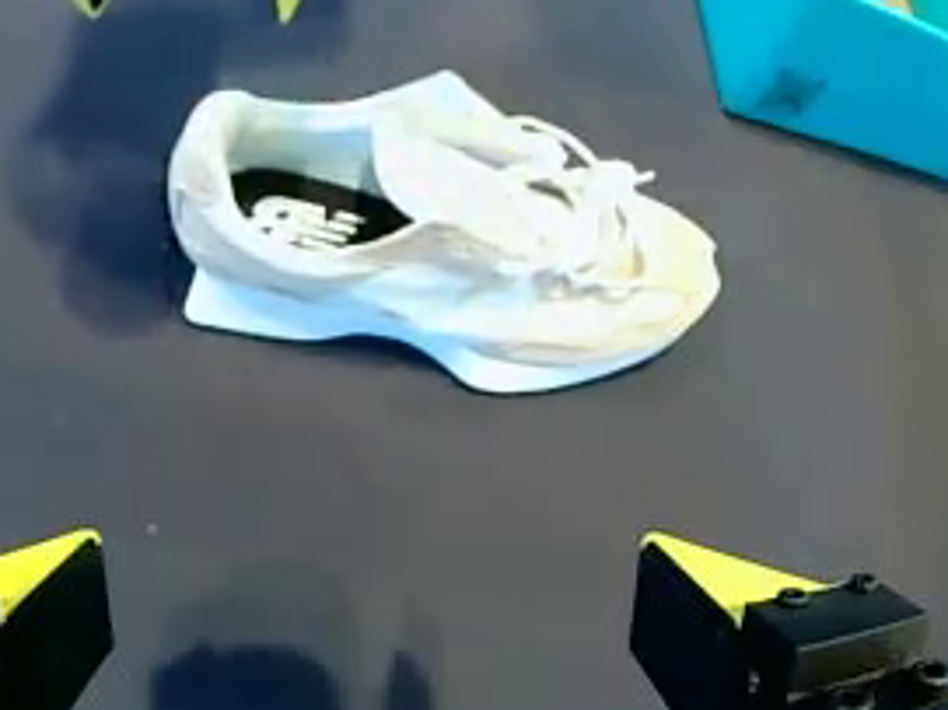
Query: In standard image pixel coordinates, would the check x(the teal shoebox) < x(the shoe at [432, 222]) pass?
Result: no
Query: Which one, the teal shoebox or the shoe, is not the leftmost of the two?
Result: the teal shoebox
